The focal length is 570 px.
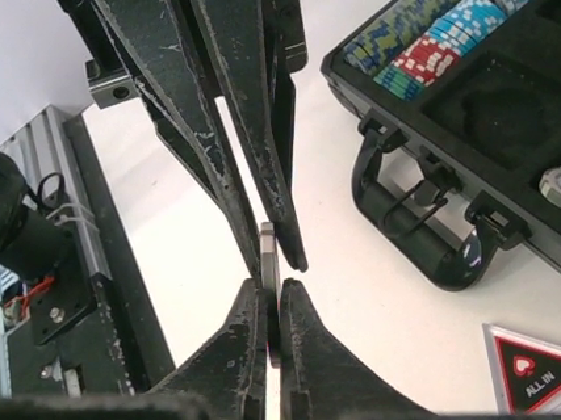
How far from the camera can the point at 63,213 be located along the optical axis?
62.0cm

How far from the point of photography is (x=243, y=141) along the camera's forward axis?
0.154 m

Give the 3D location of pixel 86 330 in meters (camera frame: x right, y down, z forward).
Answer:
(-0.178, 0.110, 0.514)

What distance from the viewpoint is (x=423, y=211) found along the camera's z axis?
396 mm

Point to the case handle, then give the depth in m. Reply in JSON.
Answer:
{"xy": [400, 213], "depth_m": 0.396}

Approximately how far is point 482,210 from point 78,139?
1.823 ft

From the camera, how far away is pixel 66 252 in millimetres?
581

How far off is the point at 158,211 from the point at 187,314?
0.135m

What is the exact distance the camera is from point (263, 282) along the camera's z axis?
0.137 metres

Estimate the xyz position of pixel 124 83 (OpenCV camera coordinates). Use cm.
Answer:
(-5.5, -4.4, 19.9)

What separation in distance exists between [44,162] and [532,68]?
586 mm

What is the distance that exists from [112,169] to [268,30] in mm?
513

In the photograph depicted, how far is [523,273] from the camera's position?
1.170ft

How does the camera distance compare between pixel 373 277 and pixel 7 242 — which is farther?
pixel 7 242

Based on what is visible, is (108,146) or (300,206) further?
(108,146)

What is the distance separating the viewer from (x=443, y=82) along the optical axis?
411 mm

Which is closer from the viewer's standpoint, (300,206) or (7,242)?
(300,206)

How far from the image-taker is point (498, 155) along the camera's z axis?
1.195 feet
